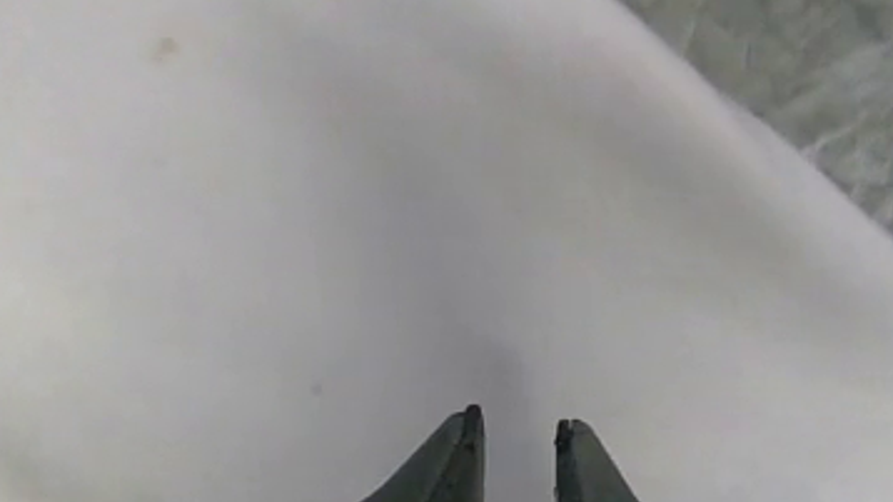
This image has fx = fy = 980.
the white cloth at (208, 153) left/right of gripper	Left.
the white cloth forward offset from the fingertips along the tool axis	0.04 meters.
